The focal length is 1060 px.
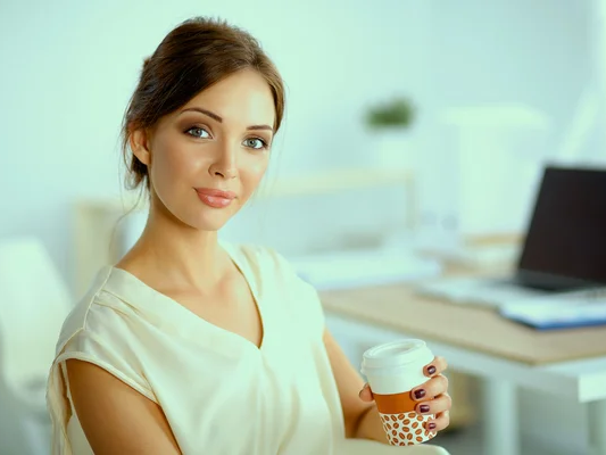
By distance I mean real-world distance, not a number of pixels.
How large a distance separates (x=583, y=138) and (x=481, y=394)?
99 cm

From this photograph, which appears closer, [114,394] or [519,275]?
[114,394]

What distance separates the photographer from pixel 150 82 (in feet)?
4.59

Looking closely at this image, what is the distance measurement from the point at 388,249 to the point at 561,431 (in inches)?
30.8

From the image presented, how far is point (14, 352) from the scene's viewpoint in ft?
8.98

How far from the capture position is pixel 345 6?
4319 millimetres

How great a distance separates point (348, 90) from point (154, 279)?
3.02 m

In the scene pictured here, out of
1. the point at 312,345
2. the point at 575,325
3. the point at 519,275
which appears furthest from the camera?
the point at 519,275

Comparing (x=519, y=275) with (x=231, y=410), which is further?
(x=519, y=275)

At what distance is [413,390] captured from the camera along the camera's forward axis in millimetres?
1282

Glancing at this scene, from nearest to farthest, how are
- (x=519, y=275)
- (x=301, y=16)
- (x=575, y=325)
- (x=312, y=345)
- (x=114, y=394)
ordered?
(x=114, y=394) < (x=312, y=345) < (x=575, y=325) < (x=519, y=275) < (x=301, y=16)

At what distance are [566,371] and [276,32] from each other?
266 cm

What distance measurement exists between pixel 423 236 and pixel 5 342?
1.23 metres

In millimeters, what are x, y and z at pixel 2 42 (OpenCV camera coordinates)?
(-1031, -635, 3635)

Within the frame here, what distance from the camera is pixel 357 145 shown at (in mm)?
4439

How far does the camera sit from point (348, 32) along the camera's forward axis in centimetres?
433

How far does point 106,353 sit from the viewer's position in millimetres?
1310

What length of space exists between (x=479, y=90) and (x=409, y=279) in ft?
5.38

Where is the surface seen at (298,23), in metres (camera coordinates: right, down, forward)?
(-0.02, -0.81, 4.21)

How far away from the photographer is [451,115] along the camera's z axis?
384 cm

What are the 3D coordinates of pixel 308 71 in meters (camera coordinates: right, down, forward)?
(0.02, -0.63, 4.25)

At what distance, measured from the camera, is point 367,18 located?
4373mm

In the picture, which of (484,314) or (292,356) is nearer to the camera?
(292,356)
